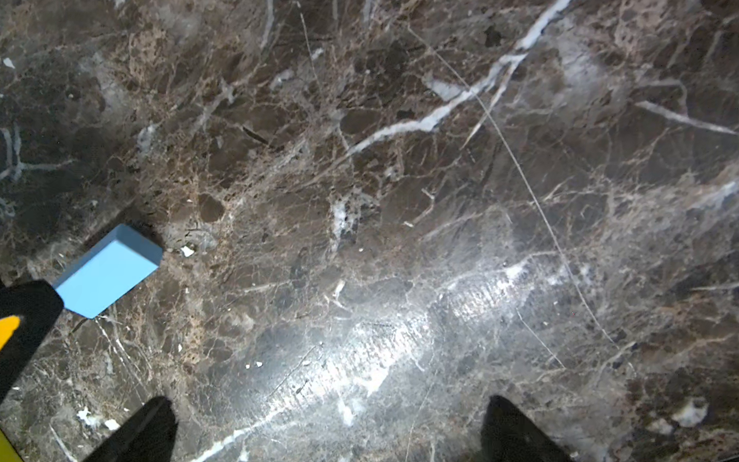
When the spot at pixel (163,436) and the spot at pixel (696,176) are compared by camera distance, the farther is the spot at pixel (696,176).
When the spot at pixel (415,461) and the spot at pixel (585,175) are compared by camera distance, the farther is the spot at pixel (415,461).
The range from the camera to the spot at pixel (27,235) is 200 millimeters.
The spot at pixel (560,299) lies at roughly 193 millimeters from the camera.
